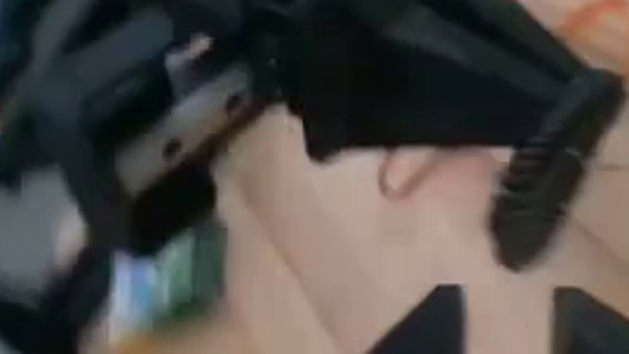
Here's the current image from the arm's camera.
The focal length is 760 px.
### Next, the distance between pixel (487, 296) and pixel (625, 181). In centimeters, please. Leave out the unit.
8.8

### Depth-wise, which is further back, pixel (71, 303) or pixel (487, 296)?
pixel (71, 303)

### what is the distance from camera to pixel (376, 298) minus the distance to pixel (625, 181)
In centimeters, please. Leave out the unit.
9.0

### Is the distance from the camera to pixel (83, 125) greater than the distance to pixel (451, 141)?
Nope

### please estimate depth for pixel (181, 55)
In centimeters, please. Leave out the unit.
17.8

